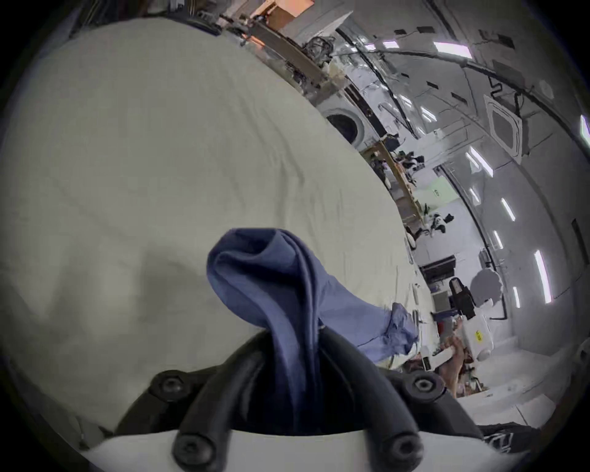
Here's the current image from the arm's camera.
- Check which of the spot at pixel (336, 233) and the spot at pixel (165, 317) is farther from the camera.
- The spot at pixel (336, 233)
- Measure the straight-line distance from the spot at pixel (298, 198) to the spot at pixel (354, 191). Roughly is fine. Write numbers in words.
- Three hundred forty-five millimetres
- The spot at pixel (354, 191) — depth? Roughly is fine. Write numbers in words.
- Five hundred eighty-three millimetres
